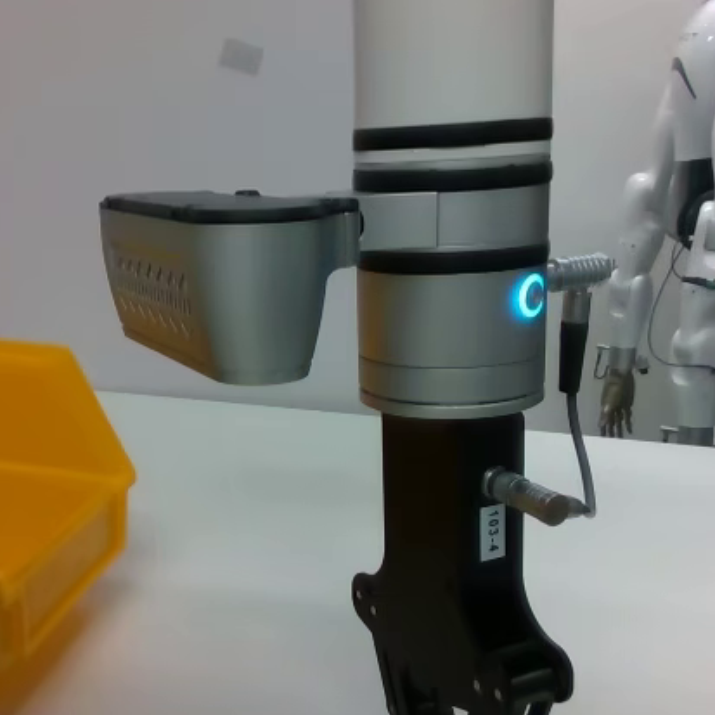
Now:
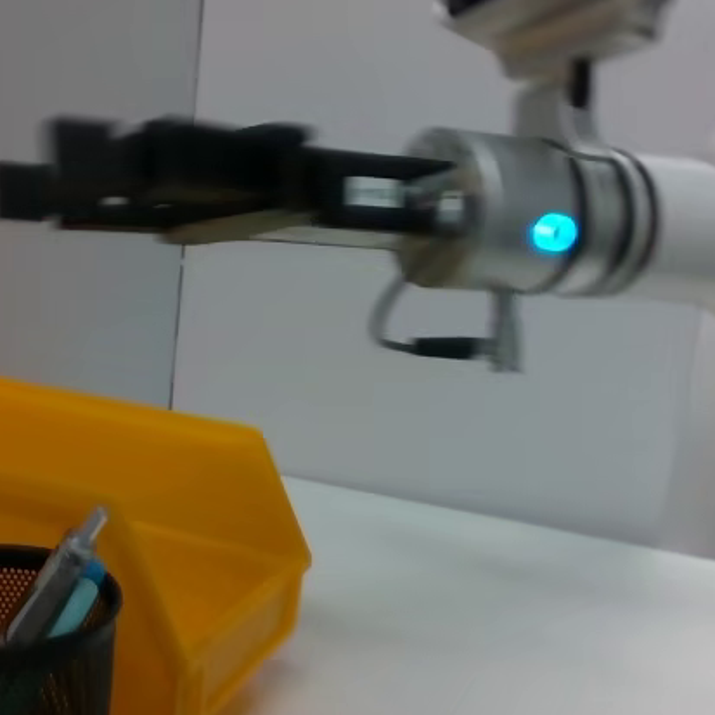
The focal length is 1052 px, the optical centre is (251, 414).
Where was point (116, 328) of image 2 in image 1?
out of view
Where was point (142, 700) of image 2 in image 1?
out of view
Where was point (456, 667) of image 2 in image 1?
[289, 562]
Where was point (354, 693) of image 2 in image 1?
[189, 600]
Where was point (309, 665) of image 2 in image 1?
[144, 578]
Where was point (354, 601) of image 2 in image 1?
[189, 510]
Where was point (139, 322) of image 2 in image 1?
out of view
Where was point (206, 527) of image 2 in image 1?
[24, 453]
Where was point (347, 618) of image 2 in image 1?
[182, 528]
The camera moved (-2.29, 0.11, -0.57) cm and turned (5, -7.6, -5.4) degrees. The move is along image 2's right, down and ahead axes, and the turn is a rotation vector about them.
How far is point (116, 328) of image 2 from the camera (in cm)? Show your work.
Match in image 1: out of view, so can't triangulate
Depth ~ 78.5 cm
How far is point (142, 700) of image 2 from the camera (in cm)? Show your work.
Match in image 1: out of view, so can't triangulate
Depth ~ 40.6 cm
